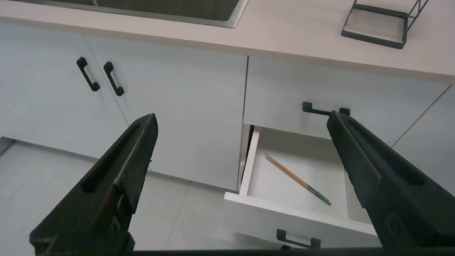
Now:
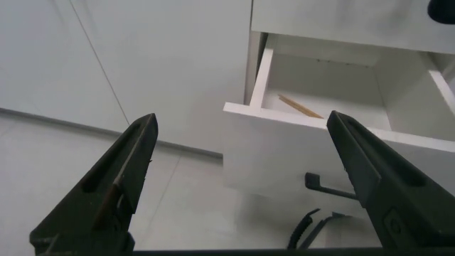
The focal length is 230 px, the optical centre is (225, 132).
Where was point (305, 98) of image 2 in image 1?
[284, 156]
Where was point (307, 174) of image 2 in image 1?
[278, 230]
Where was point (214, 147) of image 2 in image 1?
[216, 184]
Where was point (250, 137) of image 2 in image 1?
[241, 210]
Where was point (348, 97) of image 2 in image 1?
[316, 155]
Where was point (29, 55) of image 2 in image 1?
[74, 119]
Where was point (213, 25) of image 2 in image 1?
[217, 120]
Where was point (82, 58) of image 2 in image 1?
[116, 126]
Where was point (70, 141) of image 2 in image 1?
hidden
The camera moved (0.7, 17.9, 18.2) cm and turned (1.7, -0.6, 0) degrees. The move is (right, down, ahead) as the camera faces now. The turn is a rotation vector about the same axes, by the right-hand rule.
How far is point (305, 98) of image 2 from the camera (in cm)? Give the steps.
In image 1: (284, 156)
Lens distortion: small
With the camera's turn undone = (284, 156) rotated by (-1.7, 0.6, 0) degrees = (287, 163)
Parallax in y = 163 - 98 = 65 px
Pixels from centre = 163 - 132 = 31 px
Depth = (focal length · move down - pixels from centre · move ahead) / parallax = (230 · 17.9 - 31 · 18.2) / 65 = (4117 - 564.2) / 65 = 3552.8 / 65 = 54.7 cm
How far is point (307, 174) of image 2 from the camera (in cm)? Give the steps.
In image 1: (278, 230)
Lens distortion: small
With the camera's turn undone = (278, 230) rotated by (-1.7, 0.6, 0) degrees = (281, 238)
Parallax in y = 238 - 174 = 64 px
Pixels from centre = 238 - 132 = 106 px
Depth = (focal length · move down - pixels from centre · move ahead) / parallax = (230 · 17.9 - 106 · 18.2) / 64 = (4117 - 1929.2) / 64 = 2187.8 / 64 = 34.2 cm
